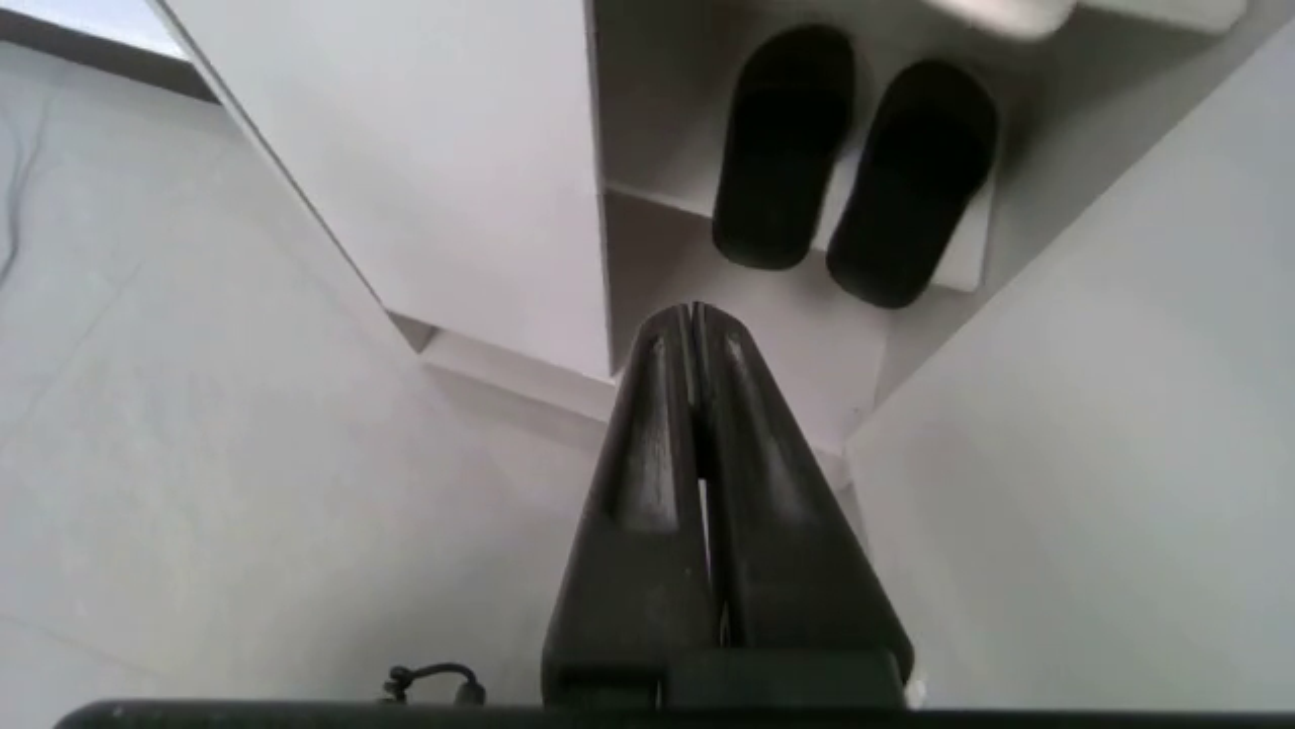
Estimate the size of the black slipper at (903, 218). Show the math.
Actual size ≈ 16.9 cm
Endpoints: (873, 301), (959, 72)
Size in pixels = √((959 − 873)² + (301 − 72)²) = 245 px
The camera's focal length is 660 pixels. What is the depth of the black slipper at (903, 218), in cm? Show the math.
Distance = focal length × actual size ÷ size in pixels = 660 × 16.9 ÷ 245 = 45.5 cm
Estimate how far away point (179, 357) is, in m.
0.909
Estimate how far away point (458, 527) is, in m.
0.848
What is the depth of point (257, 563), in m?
0.840
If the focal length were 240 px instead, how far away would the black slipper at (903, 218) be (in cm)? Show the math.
Distance = focal length × actual size ÷ size in pixels = 240 × 16.9 ÷ 245 = 16.6 cm
